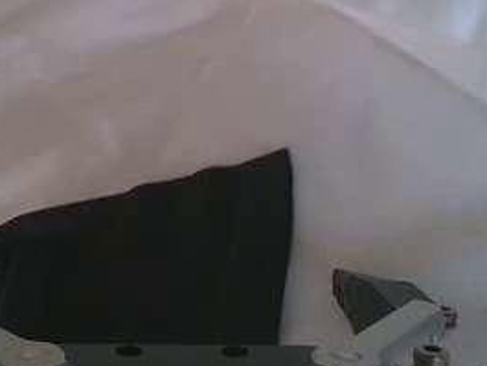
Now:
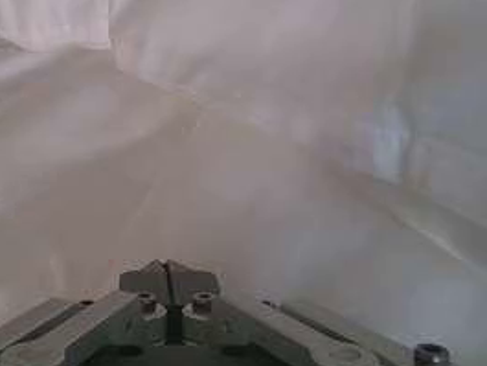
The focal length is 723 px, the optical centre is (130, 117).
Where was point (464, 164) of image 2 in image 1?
out of view
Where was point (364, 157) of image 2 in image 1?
[445, 27]
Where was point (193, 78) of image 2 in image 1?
out of view
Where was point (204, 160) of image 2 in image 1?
[260, 43]
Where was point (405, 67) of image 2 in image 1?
out of view
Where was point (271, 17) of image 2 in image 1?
out of view
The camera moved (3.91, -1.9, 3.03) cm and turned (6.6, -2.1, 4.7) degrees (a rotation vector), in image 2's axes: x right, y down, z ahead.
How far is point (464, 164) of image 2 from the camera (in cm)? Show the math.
In image 1: out of view, so can't triangulate
Estimated depth ≈ 14.7 cm
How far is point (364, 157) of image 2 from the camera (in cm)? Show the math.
In image 1: (445, 27)
Lens distortion: small
With the camera's turn undone = (445, 27) rotated by (-6.6, 2.1, -4.7) degrees = (469, 83)
Parallax in x = 469 - 364 = 105 px
Pixels from centre = 469 - 130 = 339 px
Depth = (focal length · move right - pixels from centre · move ahead) / parallax = (723 · 3.91 - 339 · 3.03) / 105 = (2826.93 - 1027.17) / 105 = 1799.76 / 105 = 17.1 cm
